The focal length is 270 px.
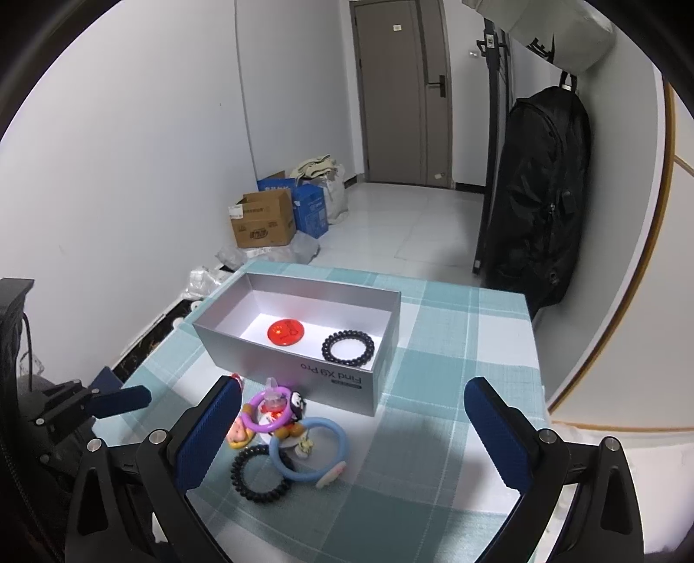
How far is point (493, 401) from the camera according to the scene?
0.079m

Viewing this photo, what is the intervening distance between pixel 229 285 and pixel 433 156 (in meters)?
2.261

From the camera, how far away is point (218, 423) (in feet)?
0.260

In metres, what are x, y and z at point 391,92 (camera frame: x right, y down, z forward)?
(0.332, -1.824, 1.793)

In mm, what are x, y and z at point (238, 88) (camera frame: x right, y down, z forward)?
(-561, -1035, 906)

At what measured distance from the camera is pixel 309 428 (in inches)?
7.87

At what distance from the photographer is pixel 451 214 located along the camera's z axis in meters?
1.662

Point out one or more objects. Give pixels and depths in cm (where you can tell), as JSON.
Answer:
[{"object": "glossy red round disc", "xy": [285, 332], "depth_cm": 28.7}, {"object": "black coiled hair tie", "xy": [348, 344]}, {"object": "teal-and-white checked tablecloth", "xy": [455, 455], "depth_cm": 16.9}]

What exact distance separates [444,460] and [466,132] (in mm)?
2401

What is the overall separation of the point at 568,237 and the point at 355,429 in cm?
42.9

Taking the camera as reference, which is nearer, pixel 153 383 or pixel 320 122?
pixel 153 383

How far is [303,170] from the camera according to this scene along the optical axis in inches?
52.96

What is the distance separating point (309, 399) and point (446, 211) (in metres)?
1.791

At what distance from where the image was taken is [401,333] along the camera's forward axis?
284 millimetres

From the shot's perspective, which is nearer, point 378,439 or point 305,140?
point 378,439

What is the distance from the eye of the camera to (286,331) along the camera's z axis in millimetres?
288

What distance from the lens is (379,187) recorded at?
2254 millimetres

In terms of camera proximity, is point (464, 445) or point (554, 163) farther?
point (554, 163)
